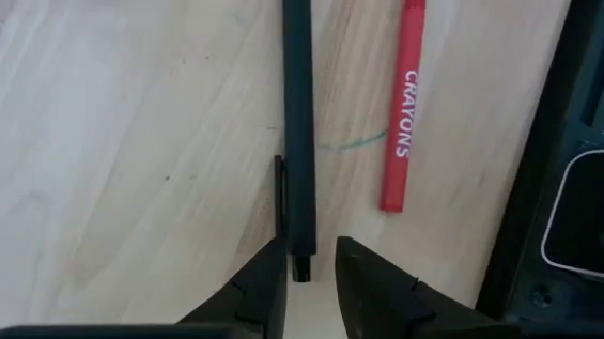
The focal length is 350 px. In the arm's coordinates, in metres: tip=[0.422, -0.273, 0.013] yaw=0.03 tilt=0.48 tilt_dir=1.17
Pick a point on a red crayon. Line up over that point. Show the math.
Red crayon: at (405, 107)
Where the gripper would land: (305, 255)
Error right in the image: about 0.037 m
Error up in the image: about 0.051 m
Image right, in the arm's axes = (cos(yaw), sin(yaw)) = (cos(0.03), sin(0.03)) = (1.000, 0.030)
Image up, in the arm's axes = (-sin(yaw), cos(yaw)) = (-0.030, 1.000)
Move = error right * image right + error up * image up = 0.037 * (1.000, 0.030) + 0.051 * (-0.030, 1.000) = (0.035, 0.052) m
Target = tip + move = (0.422, -0.273) + (0.035, 0.052) = (0.457, -0.221) m
Distance to move = sqrt(0.035^2 + 0.052^2) = 0.063 m
Lined up already (within 0.02 m)? 0.063 >= 0.02, so no
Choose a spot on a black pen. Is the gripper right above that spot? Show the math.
Black pen: at (298, 118)
Where the gripper would land: (305, 255)
Error right in the image: about -0.003 m
Error up in the image: about 0.045 m
Image right, in the arm's axes = (cos(yaw), sin(yaw)) = (cos(0.03), sin(0.03)) = (1.000, 0.030)
Image up, in the arm's axes = (-sin(yaw), cos(yaw)) = (-0.030, 1.000)
Move = error right * image right + error up * image up = -0.003 * (1.000, 0.030) + 0.045 * (-0.030, 1.000) = (-0.004, 0.045) m
Target = tip + move = (0.422, -0.273) + (-0.004, 0.045) = (0.418, -0.228) m
Distance to move = sqrt((-0.004)^2 + 0.045^2) = 0.045 m
Lined up (within 0.02 m)? 0.045 >= 0.02, so no
